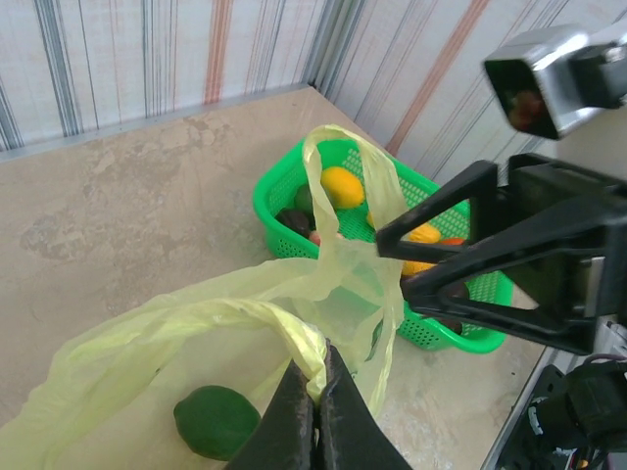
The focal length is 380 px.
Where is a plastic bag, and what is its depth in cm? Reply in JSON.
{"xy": [122, 418], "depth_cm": 37.9}
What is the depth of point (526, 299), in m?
0.679
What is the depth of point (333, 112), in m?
0.867
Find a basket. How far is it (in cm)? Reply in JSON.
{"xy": [275, 190], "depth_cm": 54.8}
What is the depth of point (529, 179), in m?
0.190
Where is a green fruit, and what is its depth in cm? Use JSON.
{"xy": [217, 420], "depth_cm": 35.6}
